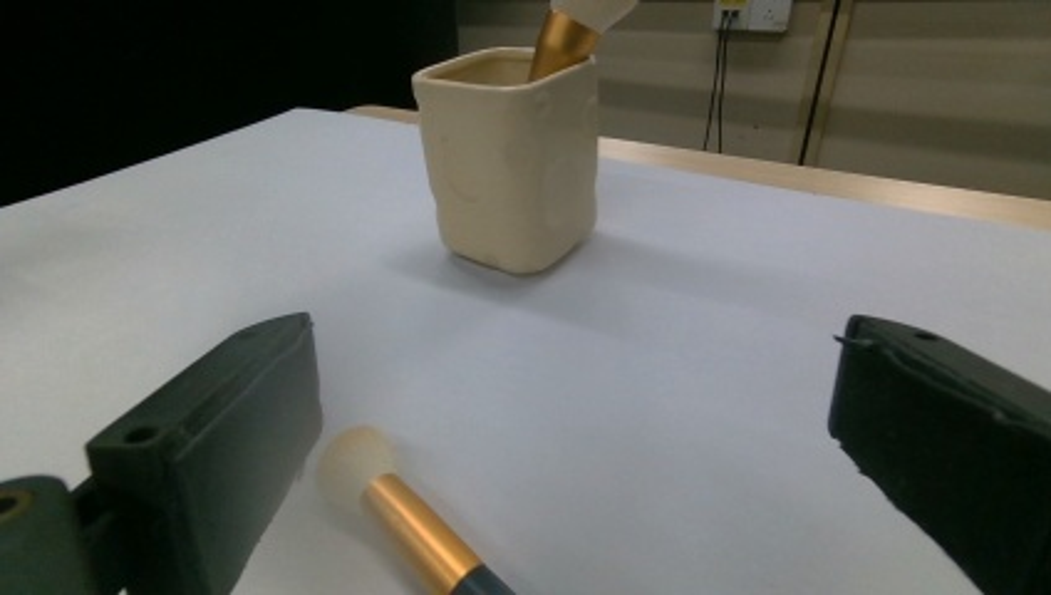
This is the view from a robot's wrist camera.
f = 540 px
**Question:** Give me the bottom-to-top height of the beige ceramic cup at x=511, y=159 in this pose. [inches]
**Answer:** 4.2 inches.

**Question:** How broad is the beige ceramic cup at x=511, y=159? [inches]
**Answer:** 3.7 inches.

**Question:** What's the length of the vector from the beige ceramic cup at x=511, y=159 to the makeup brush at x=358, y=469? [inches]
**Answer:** 6.3 inches.

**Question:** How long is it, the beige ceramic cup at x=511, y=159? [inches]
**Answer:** 5.4 inches.

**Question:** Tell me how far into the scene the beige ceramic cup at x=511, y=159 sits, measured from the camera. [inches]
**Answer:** 10.5 inches.

